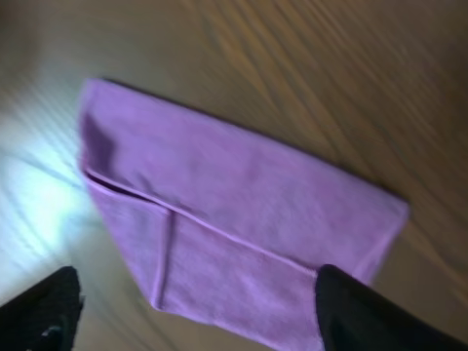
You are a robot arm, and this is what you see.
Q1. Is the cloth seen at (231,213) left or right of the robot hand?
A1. right

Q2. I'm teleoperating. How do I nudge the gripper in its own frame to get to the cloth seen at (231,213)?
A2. Right by 3.5 cm, down by 8.8 cm, forward by 18.8 cm.

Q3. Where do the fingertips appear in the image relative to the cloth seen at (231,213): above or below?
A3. Below.

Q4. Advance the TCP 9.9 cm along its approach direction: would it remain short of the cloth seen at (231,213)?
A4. Yes.

